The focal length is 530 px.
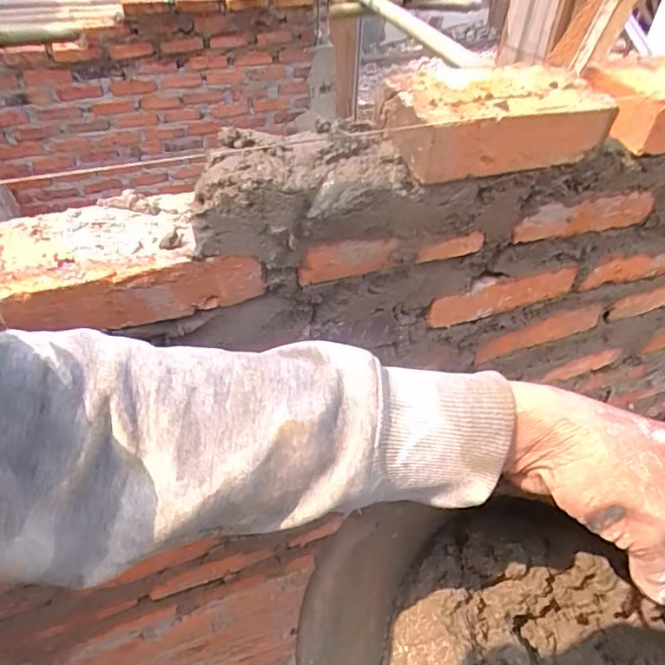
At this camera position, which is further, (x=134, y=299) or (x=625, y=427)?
(x=134, y=299)

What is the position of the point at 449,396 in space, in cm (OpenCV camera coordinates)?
(5.6, 3.1, 25.5)

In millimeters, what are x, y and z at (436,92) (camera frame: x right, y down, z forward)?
(68, -158, 351)

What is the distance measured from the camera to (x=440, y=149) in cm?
33.2

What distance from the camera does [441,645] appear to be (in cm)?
38.7

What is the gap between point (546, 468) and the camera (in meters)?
0.261

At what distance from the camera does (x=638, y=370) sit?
71.1 centimetres

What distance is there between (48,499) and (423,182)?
0.898ft

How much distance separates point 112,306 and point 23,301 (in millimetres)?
48

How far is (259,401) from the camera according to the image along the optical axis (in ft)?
0.788

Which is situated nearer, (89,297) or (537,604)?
(89,297)

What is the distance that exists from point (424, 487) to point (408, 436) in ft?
0.116

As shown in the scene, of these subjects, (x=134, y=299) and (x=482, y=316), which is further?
(x=482, y=316)

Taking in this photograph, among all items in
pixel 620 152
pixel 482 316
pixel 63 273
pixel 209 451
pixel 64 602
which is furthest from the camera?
pixel 64 602

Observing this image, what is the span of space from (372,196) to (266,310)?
10.8cm

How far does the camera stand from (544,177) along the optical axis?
387mm

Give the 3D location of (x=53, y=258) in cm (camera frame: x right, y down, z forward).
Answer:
(-16.8, -4.5, 32.1)

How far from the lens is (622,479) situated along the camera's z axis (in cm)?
24.2

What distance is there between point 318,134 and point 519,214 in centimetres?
17.1

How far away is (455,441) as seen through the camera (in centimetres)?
25.4

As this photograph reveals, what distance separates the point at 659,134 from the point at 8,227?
465mm

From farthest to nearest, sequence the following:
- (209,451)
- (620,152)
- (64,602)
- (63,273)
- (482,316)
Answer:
(64,602) > (482,316) > (620,152) > (63,273) > (209,451)

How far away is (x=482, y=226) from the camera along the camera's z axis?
398 millimetres
